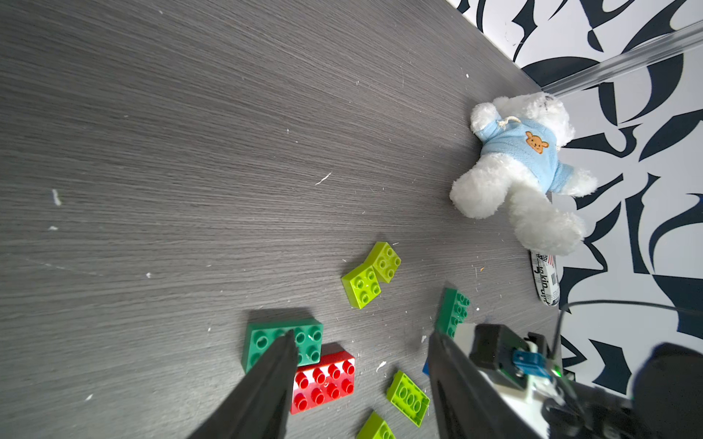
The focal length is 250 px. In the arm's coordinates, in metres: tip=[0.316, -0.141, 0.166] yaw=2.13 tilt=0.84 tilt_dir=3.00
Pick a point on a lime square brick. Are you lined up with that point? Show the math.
Lime square brick: pixel (408, 398)
Going straight down, the gripper lands at: (258, 293)
Offset right in the picture ~ 0.181 m
Offset up in the picture ~ -0.133 m
Picture right, in the arm's axes = (cos(yaw), sin(yaw)) = (cos(2.13), sin(2.13)) = (-0.531, 0.848)
Picture up, in the arm's axes = (-sin(yaw), cos(yaw)) = (-0.848, -0.531)
Move = offset right * picture right + offset up * picture up = 0.181 * (-0.531, 0.848) + (-0.133) * (-0.848, -0.531) = (0.017, 0.224) m
New position = tip + move = (0.316, -0.141) + (0.017, 0.224) = (0.333, 0.083) m
Length of the move = sqrt(0.017**2 + 0.224**2) = 0.225 m
Lined up (within 0.02 m)? 0.225 >= 0.02, so no
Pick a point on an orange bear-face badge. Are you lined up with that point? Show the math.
Orange bear-face badge: pixel (533, 141)
Going straight down, the gripper lands at: (258, 293)
Offset right in the picture ~ 0.384 m
Offset up in the picture ~ 0.194 m
Picture right, in the arm's axes = (cos(yaw), sin(yaw)) = (cos(2.13), sin(2.13)) = (-0.531, 0.848)
Picture up, in the arm's axes = (-sin(yaw), cos(yaw)) = (-0.848, -0.531)
Move = offset right * picture right + offset up * picture up = 0.384 * (-0.531, 0.848) + 0.194 * (-0.848, -0.531) = (-0.368, 0.223) m
New position = tip + move = (0.316, -0.141) + (-0.368, 0.223) = (-0.052, 0.082) m
Length of the move = sqrt((-0.368)**2 + 0.223**2) = 0.430 m
Lined up (within 0.02 m)? 0.430 >= 0.02, so no
